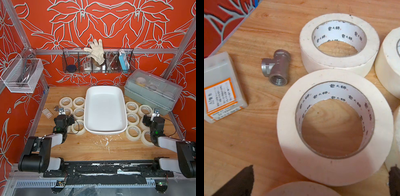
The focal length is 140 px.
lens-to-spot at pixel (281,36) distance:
263 millimetres
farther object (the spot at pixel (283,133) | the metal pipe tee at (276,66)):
the metal pipe tee at (276,66)
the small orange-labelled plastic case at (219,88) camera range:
193 millimetres
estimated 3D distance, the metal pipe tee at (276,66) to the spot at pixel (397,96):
171 millimetres
